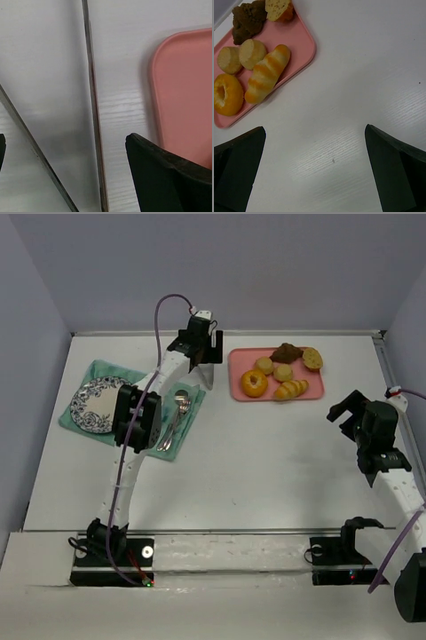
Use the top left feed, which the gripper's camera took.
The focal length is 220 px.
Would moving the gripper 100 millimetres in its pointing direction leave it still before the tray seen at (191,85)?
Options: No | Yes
No
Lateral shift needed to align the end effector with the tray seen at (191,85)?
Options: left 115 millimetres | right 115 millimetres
right 115 millimetres
